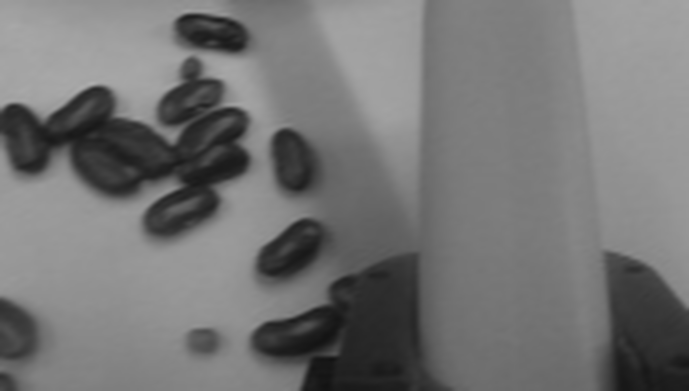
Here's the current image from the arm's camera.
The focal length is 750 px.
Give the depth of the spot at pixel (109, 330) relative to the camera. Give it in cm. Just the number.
14.2
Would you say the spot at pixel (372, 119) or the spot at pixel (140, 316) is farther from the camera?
spot at pixel (372, 119)
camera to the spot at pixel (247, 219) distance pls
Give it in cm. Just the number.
15.8
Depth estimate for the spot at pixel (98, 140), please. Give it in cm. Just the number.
16.1
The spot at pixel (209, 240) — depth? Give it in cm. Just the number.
15.4
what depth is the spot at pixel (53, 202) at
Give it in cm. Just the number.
15.6
